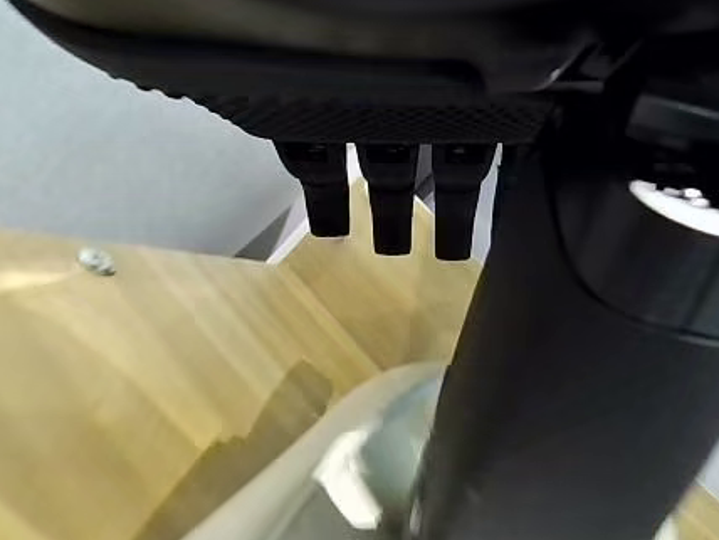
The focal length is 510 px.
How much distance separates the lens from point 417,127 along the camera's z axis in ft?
0.248

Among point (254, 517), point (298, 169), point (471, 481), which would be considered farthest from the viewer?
point (298, 169)

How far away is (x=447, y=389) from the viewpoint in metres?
0.080

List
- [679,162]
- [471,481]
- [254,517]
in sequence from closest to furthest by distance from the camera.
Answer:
[679,162], [471,481], [254,517]

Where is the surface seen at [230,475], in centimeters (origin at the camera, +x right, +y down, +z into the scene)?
(-3.1, 5.1, 13.8)

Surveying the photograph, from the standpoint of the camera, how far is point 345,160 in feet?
0.451

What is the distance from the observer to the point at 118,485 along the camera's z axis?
12.2cm

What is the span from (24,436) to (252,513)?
0.051 meters

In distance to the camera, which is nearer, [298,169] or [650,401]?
[650,401]

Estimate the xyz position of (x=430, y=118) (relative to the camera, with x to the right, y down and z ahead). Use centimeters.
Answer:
(1.0, -2.2, 7.1)

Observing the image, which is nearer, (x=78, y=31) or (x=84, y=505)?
(x=78, y=31)

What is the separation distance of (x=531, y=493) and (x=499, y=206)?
1.57 inches

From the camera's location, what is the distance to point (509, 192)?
6.0 centimetres

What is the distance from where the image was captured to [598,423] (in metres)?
0.057

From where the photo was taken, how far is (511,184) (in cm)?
6.2

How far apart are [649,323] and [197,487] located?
0.382 ft

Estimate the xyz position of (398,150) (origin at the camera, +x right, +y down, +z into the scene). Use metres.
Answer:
(0.010, -0.029, 0.124)

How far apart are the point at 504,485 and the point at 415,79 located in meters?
0.056

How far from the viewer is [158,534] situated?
120mm

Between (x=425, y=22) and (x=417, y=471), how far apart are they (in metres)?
0.082

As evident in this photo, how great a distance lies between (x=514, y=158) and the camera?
7.3cm

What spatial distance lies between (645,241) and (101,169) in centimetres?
46.9

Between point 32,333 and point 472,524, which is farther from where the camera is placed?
point 32,333
